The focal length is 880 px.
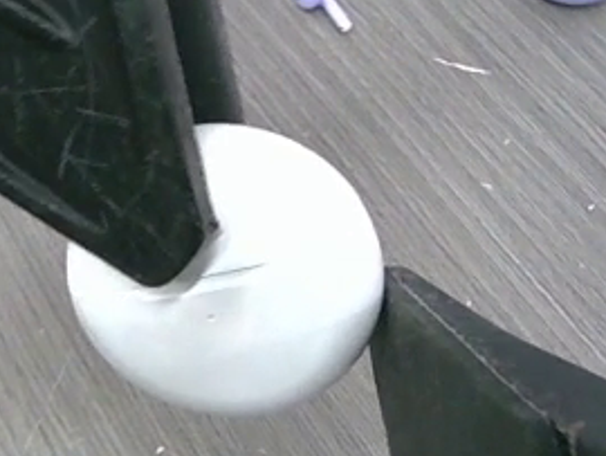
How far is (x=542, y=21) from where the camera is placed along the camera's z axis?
1.380 ft

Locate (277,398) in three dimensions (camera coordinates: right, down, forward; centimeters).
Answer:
(-0.4, 2.6, 13.7)

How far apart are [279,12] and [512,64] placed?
108mm

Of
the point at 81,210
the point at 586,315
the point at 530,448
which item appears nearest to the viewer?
the point at 530,448

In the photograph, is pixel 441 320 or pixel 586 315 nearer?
pixel 441 320

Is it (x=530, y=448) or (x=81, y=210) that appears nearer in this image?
(x=530, y=448)

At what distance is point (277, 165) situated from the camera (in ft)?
0.431

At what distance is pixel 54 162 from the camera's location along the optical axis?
0.372 ft

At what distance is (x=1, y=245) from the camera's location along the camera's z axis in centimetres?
34.3

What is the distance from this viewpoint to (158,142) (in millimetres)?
112

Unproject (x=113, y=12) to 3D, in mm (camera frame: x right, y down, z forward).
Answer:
(-23, -26, 103)

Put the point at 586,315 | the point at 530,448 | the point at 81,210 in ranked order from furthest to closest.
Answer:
the point at 586,315 → the point at 81,210 → the point at 530,448

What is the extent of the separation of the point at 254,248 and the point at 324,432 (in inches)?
8.23

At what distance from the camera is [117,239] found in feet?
0.391

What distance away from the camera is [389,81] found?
39.7cm

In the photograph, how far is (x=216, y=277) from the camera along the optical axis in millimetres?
129

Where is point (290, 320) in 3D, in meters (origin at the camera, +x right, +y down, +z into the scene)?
(-0.002, 0.014, 0.133)

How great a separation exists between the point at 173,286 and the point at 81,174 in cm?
2.3

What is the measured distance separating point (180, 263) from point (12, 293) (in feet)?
0.770

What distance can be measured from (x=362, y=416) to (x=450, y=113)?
0.140 metres

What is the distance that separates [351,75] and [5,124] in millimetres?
297

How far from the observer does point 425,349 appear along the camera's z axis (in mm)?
122
